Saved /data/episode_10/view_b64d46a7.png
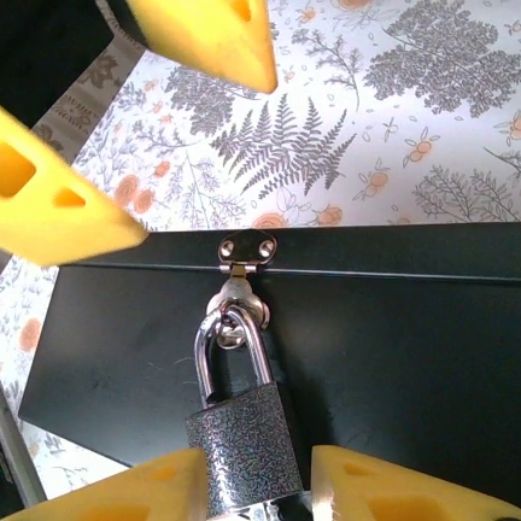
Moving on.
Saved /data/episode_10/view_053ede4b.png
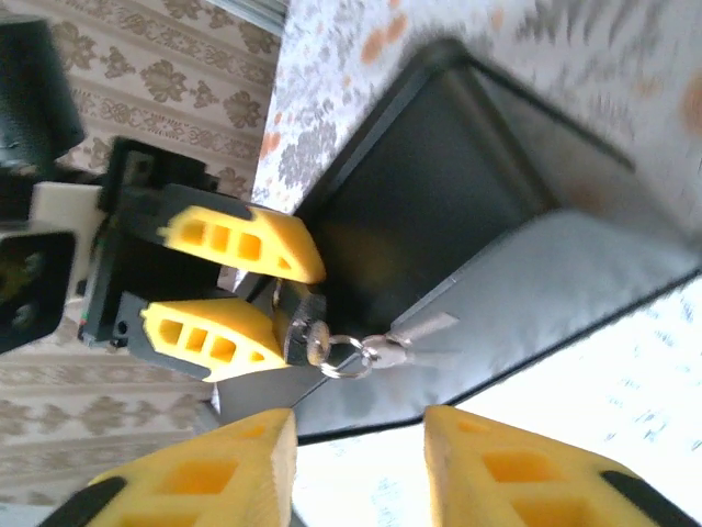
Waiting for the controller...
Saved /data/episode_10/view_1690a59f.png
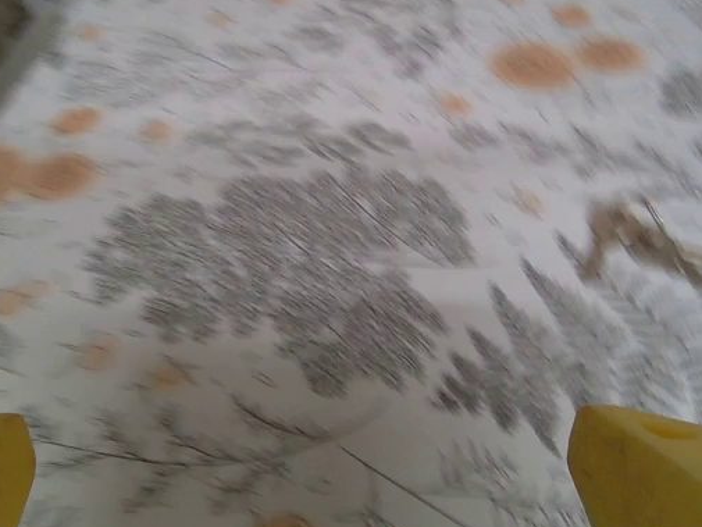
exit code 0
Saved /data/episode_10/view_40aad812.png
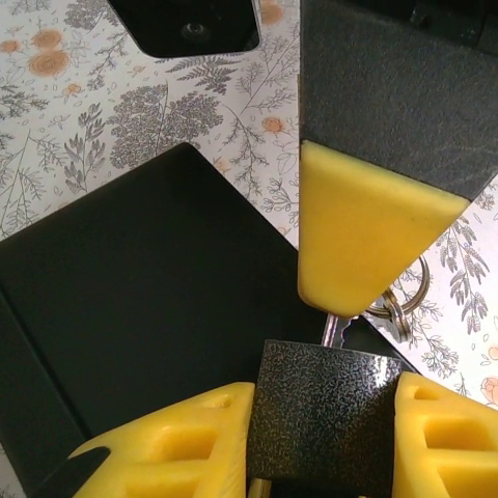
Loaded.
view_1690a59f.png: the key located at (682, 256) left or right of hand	right
